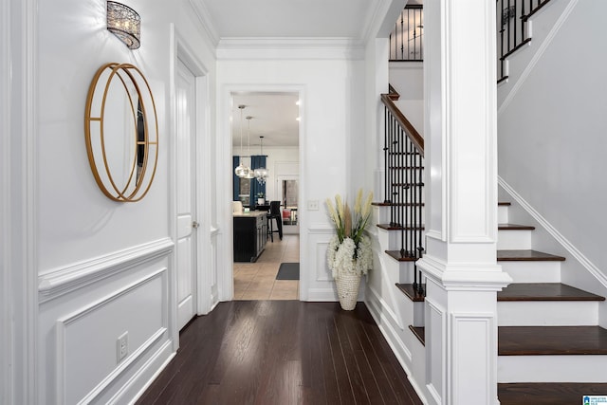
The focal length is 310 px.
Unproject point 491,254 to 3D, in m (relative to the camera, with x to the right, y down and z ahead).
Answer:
(0.83, 0.23, 1.38)

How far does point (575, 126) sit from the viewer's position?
196cm

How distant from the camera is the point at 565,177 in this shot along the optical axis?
2037 mm

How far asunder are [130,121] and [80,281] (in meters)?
0.89

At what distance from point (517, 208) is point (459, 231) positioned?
1.57 metres

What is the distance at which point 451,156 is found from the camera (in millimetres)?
1386

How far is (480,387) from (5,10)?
7.48ft

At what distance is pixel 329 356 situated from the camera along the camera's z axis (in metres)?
2.24

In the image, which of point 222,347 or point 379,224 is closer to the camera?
point 222,347

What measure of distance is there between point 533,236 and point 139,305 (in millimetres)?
2732

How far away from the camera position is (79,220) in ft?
4.43

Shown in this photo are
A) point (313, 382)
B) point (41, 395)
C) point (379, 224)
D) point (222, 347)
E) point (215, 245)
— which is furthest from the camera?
point (215, 245)

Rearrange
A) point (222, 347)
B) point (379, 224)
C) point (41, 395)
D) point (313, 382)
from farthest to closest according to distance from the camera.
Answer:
point (379, 224) → point (222, 347) → point (313, 382) → point (41, 395)

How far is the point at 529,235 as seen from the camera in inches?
92.3

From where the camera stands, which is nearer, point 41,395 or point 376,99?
point 41,395

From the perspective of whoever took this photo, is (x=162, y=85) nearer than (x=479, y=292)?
No

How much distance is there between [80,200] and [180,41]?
1640 mm

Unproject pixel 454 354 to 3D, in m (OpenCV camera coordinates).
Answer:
(0.66, 0.66, 1.37)

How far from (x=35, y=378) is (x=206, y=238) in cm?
196

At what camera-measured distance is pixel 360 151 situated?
11.3 feet

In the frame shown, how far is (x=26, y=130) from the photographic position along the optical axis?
1077mm

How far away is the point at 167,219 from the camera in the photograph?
2.21 metres

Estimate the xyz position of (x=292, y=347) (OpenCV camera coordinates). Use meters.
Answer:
(-0.08, 1.09, 2.37)
